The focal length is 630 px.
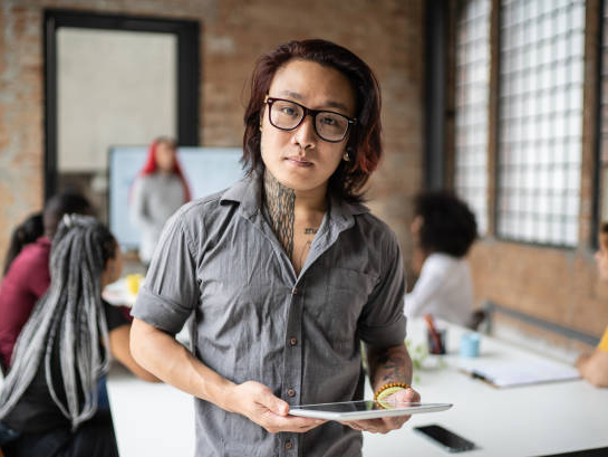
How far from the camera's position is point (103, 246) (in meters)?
2.41

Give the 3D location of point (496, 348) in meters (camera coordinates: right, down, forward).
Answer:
(0.91, 0.56, 3.00)

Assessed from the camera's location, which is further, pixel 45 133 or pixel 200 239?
pixel 45 133

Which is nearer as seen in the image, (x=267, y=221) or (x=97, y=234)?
(x=267, y=221)

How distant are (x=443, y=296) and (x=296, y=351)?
2.52m

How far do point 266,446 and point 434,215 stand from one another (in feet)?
8.84

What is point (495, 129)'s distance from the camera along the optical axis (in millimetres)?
6301

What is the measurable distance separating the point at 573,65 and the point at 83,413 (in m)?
4.82

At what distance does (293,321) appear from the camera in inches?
48.7

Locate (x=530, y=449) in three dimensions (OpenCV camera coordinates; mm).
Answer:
(648, 632, 1828)

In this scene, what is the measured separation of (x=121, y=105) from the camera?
22.0ft

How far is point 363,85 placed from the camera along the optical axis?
4.29 ft

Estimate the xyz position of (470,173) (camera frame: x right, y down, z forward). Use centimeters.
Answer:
(180, -59, 692)

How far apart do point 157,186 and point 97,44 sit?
66.6 inches

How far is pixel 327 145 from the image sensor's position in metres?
1.26

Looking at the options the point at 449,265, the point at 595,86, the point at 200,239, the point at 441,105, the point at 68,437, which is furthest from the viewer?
the point at 441,105

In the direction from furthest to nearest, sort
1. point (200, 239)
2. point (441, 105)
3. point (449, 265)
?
point (441, 105) > point (449, 265) > point (200, 239)

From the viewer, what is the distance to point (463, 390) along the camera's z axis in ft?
7.76

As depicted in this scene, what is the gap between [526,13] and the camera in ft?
19.4

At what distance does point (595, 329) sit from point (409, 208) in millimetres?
2681

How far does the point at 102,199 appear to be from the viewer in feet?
21.6

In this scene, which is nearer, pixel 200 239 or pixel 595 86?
pixel 200 239

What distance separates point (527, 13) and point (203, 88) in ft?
10.6
